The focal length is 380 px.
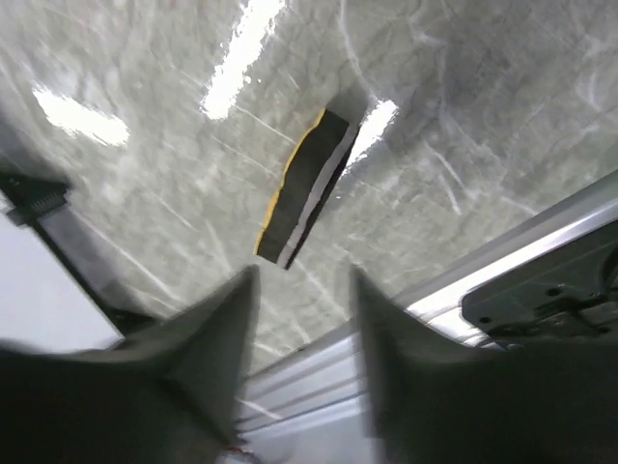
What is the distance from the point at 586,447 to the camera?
0.03 meters

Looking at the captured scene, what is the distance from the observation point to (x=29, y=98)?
0.639ft

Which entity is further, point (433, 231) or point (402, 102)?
point (433, 231)

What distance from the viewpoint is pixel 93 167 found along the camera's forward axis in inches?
8.63

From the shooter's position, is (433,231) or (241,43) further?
(433,231)

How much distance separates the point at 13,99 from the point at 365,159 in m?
0.19

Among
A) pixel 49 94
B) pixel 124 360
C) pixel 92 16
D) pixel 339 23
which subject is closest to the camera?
pixel 124 360

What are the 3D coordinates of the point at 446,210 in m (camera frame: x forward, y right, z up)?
(0.180, 0.062, 0.009)

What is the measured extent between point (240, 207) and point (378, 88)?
102 mm

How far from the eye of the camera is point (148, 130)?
0.19 metres

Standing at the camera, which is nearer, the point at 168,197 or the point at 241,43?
the point at 241,43

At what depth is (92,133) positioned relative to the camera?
0.20m

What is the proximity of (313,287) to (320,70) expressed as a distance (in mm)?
141

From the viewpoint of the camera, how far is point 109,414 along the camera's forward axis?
0.178 ft

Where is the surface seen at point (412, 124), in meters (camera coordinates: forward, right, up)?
(0.154, 0.039, 0.043)

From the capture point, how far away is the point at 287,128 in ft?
0.56

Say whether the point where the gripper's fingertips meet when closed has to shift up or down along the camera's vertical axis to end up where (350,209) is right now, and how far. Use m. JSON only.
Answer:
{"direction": "up", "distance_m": 0.029}

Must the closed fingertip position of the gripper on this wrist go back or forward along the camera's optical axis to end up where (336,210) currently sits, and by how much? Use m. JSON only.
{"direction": "forward", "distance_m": 0.047}

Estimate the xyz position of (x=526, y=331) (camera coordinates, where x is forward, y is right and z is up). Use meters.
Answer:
(0.213, 0.119, -0.057)

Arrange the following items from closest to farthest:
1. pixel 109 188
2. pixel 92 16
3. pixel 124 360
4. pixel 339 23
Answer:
pixel 124 360, pixel 339 23, pixel 92 16, pixel 109 188

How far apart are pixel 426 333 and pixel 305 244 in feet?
0.46

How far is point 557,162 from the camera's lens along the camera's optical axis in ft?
0.49

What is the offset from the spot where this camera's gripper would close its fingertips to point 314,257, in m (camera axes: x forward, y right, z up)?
(0.077, 0.004, 0.002)

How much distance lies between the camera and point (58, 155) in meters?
0.22

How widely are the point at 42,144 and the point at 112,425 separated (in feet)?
0.73

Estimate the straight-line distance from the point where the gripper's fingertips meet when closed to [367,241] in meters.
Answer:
0.07

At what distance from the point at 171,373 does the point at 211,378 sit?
0.03 meters
